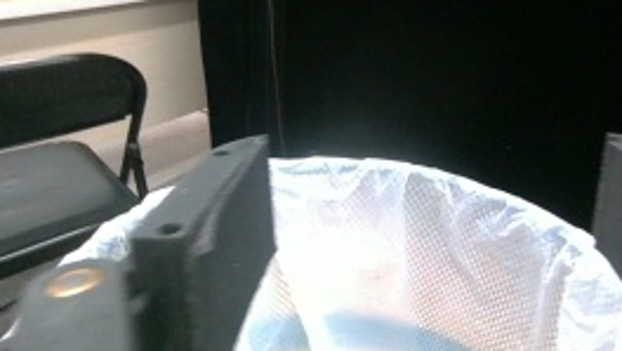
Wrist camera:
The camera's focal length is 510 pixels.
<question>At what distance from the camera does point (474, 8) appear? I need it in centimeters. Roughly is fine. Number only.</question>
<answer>123</answer>
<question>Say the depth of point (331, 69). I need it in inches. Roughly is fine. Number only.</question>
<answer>64</answer>
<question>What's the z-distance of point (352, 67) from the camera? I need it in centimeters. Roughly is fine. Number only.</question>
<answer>157</answer>
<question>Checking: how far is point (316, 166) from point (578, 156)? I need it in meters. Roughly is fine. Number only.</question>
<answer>1.14</answer>
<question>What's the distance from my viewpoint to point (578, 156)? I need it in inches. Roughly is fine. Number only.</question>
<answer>47</answer>
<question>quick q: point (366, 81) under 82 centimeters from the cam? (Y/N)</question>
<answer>N</answer>
